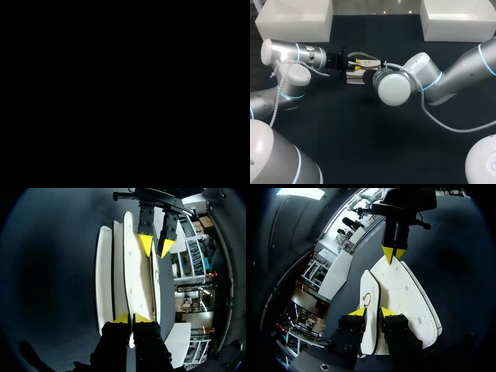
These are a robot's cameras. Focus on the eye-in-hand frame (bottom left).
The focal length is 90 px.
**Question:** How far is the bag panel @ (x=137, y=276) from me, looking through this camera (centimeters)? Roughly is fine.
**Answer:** Roughly 12 cm from the viewpoint.

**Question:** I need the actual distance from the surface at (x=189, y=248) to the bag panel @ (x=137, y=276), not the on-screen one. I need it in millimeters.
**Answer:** Estimated: 2748 mm.

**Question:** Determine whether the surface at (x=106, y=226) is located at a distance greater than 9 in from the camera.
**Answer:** no

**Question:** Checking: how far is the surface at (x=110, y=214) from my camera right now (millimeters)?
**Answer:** Its depth is about 166 mm.

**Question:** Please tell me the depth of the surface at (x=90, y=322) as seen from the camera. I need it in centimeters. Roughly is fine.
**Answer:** About 11 cm from the camera.

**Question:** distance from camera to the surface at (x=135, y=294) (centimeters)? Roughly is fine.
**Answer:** Close to 11 cm.

